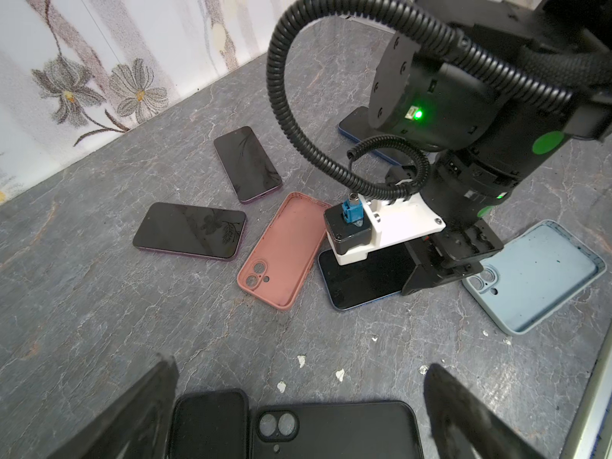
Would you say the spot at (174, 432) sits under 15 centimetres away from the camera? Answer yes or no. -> No.
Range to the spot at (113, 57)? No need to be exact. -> Around 44 centimetres.
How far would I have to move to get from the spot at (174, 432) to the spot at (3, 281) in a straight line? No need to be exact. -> It comes to 31 centimetres.
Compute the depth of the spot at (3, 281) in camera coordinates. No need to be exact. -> That's 33 centimetres.
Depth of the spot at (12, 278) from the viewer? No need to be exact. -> Somewhere near 33 centimetres.
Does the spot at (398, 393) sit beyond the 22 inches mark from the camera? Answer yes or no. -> No.
